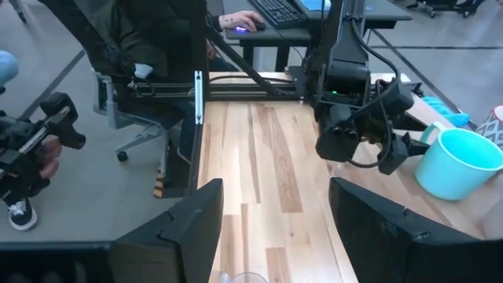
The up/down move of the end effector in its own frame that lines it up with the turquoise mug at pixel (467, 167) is 100 mm down.
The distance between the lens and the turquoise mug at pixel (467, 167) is 349 mm.
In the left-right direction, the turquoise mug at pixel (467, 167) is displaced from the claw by 286 mm right.
